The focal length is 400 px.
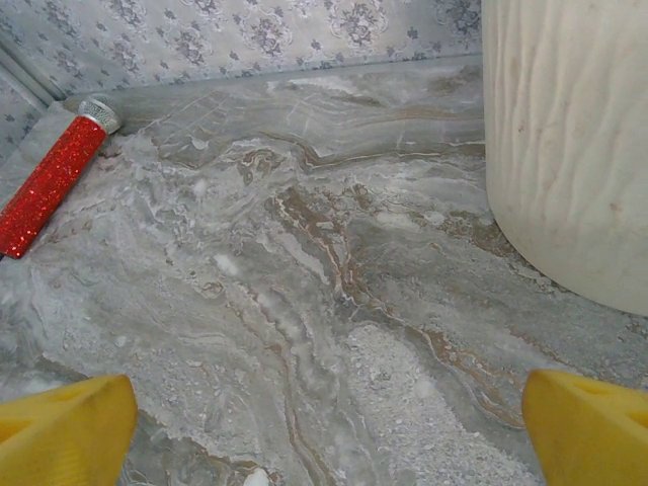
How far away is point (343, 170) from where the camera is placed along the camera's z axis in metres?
0.378

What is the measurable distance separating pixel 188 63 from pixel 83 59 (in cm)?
17.8

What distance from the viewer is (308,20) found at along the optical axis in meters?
0.448

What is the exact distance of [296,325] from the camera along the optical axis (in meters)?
0.309

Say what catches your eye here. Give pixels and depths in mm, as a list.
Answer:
- cream container (567, 142): 170 mm

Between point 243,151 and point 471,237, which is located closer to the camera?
point 471,237

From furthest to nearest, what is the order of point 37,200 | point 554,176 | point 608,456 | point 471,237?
point 37,200, point 471,237, point 554,176, point 608,456

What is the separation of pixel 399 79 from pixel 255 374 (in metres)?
0.330

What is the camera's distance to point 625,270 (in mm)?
210

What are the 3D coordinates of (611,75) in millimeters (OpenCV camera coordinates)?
(97, -57, 133)

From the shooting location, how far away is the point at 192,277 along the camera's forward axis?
0.362 meters

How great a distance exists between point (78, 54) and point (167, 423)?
0.556m

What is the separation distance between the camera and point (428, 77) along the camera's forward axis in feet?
1.351

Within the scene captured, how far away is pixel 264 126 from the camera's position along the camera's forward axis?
44.6cm

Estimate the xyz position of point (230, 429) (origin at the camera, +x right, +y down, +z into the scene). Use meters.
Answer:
(-0.068, 0.133, 0.281)

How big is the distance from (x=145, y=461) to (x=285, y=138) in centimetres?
31.8

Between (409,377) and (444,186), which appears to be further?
(444,186)

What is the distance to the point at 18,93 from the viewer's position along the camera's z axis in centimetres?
62.3
